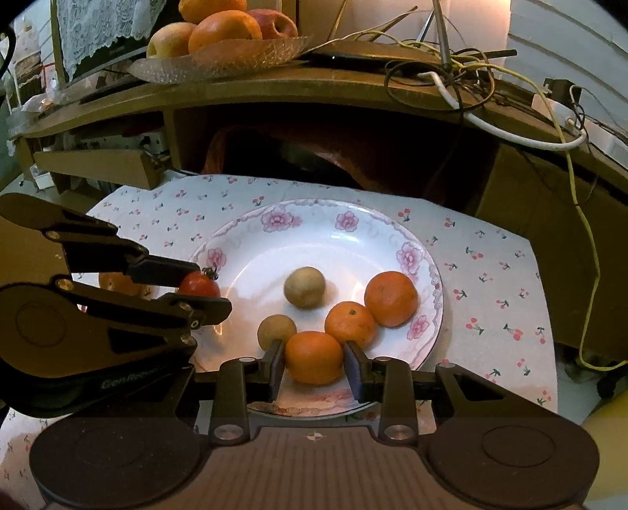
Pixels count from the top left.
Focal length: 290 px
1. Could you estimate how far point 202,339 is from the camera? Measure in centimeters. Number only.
17.8
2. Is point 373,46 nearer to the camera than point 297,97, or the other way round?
point 297,97
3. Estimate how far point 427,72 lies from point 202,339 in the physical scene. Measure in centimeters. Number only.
37.4
